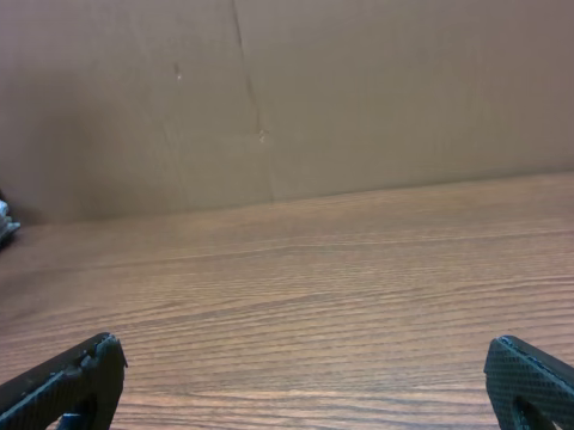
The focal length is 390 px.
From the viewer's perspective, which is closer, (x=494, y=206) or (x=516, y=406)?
(x=516, y=406)

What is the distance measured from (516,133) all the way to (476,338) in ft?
1.212

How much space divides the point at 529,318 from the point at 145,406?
334mm

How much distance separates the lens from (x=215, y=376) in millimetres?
335

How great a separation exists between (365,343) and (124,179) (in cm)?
50.1

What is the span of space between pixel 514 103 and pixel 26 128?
0.748 metres

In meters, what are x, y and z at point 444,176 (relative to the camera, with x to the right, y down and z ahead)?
(0.248, -0.061, 0.598)

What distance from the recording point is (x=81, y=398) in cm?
8.0

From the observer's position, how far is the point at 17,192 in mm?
702

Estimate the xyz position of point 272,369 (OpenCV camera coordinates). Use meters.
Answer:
(-0.012, 0.132, 0.331)

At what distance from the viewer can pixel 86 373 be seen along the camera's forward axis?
0.268ft

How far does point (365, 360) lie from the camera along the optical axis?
32.1 cm

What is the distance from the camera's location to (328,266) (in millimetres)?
454

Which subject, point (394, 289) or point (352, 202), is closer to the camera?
point (394, 289)

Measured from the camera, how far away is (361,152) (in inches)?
23.37

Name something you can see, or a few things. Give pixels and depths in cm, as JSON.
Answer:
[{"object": "brown cardboard wall", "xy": [307, 97], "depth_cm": 56.0}]

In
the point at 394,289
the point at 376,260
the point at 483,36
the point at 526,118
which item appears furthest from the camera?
the point at 526,118

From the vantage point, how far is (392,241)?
1.565 ft
